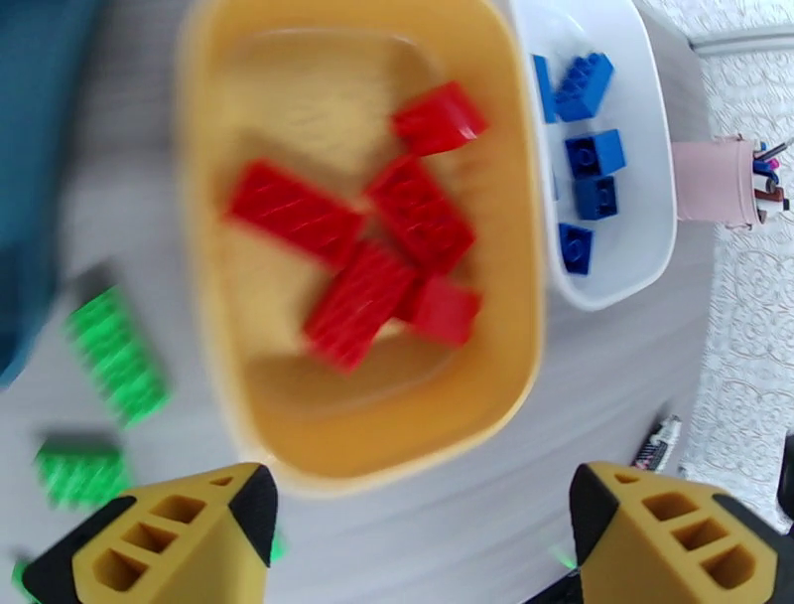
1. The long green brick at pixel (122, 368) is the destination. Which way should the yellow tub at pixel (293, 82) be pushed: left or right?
Left
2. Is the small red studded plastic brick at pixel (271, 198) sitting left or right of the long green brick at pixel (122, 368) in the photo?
Right
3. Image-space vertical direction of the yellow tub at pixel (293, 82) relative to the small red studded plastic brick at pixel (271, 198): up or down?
Up
